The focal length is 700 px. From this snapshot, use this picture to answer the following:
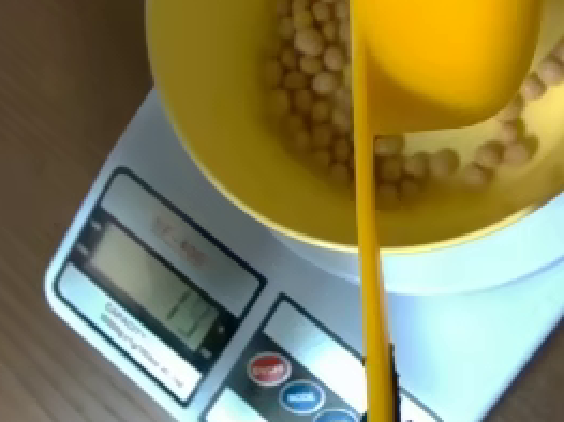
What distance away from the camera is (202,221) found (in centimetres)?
23.4

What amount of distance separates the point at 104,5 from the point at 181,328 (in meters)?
0.13

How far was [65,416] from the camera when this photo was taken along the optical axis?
273mm

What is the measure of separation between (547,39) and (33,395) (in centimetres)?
22.6

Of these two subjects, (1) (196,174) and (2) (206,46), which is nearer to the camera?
(2) (206,46)

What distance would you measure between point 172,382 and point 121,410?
3.7cm

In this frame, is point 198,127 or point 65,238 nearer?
point 198,127

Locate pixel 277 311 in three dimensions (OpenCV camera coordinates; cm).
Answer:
(-0.1, 3.3, 22.4)

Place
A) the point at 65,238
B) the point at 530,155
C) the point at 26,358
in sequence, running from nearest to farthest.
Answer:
the point at 530,155
the point at 65,238
the point at 26,358

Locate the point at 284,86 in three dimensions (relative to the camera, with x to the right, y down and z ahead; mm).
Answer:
(1, -35, 205)

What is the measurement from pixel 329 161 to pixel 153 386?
0.347 ft

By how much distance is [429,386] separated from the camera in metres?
0.20

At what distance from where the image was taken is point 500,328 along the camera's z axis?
0.645 feet

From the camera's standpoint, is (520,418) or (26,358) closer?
(520,418)

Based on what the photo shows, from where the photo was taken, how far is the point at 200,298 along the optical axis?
23.5 cm

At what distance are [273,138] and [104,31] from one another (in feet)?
0.38

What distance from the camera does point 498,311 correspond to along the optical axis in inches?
7.74

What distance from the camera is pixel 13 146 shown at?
0.949 ft

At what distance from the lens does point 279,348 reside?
22.4cm

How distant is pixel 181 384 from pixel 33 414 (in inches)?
2.99

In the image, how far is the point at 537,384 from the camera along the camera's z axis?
21.3cm

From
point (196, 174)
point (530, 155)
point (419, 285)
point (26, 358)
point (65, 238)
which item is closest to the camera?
point (530, 155)

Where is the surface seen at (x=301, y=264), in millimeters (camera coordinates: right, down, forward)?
(7, 17, 220)
